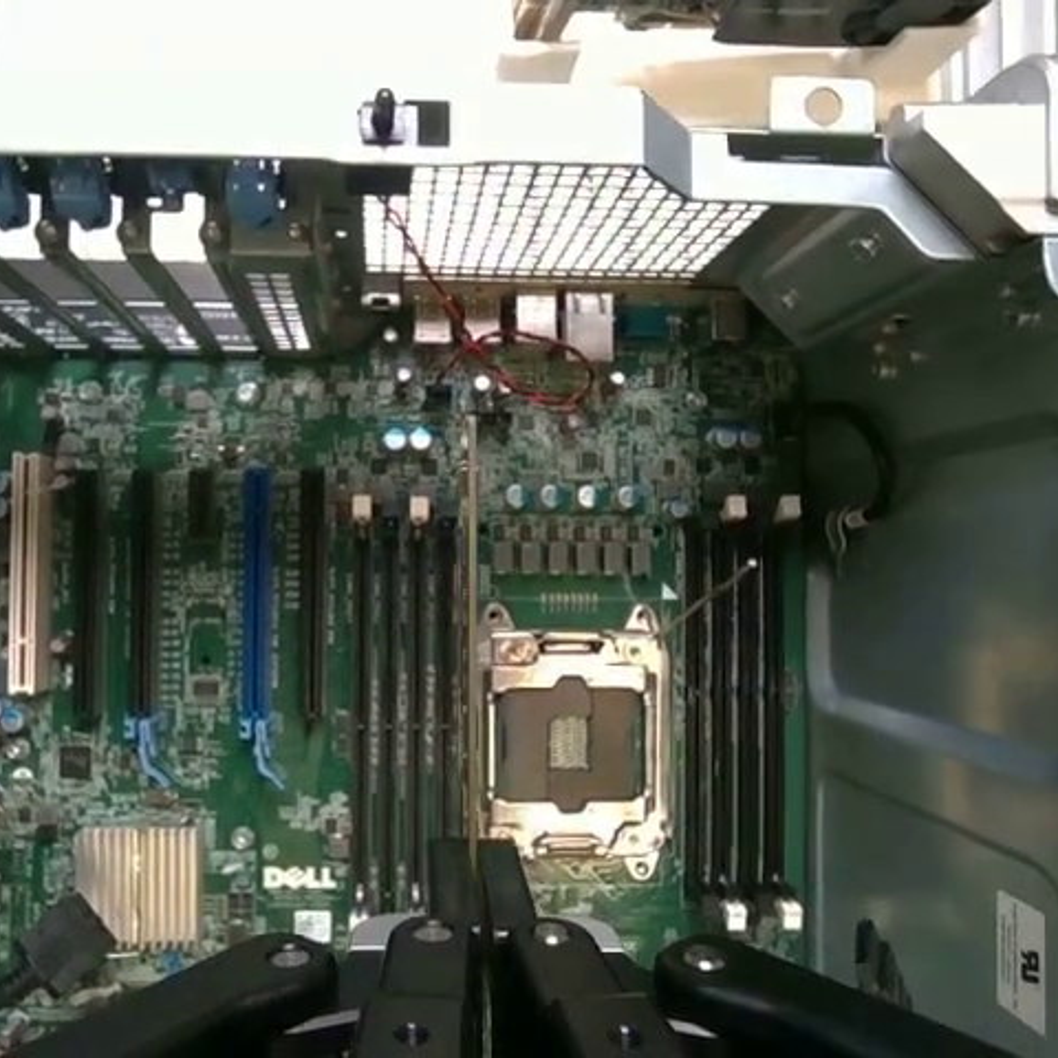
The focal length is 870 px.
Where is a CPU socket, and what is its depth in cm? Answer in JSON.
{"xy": [578, 704], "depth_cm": 32.5}
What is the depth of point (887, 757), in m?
0.282
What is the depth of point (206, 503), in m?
0.320
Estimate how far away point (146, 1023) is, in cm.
8.7
